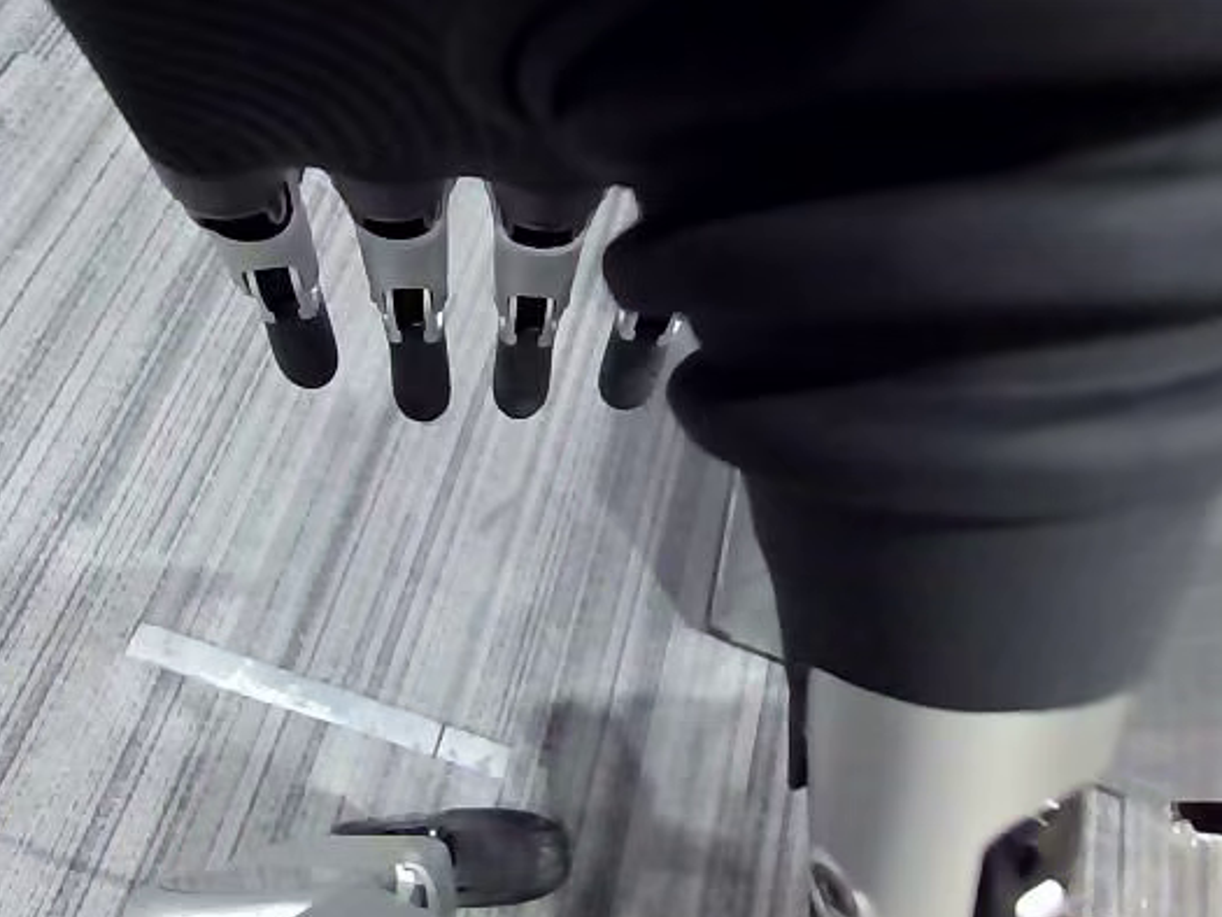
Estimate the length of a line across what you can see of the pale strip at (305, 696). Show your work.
True size ≈ 30.2 cm
Edges: (132, 639), (505, 763)
Size in pixels = √((505 − 132)² + (763 − 639)²) = 393 px
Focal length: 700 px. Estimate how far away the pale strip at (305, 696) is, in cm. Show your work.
Depth = focal length × true size ÷ size in pixels = 700 × 30.2 ÷ 393 = 53.8 cm
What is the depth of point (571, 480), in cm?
65.8
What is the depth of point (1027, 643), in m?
0.066
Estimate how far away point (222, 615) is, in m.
0.556
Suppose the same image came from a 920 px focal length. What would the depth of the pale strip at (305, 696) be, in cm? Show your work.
Depth = focal length × true size ÷ size in pixels = 920 × 30.2 ÷ 393 = 70.7 cm
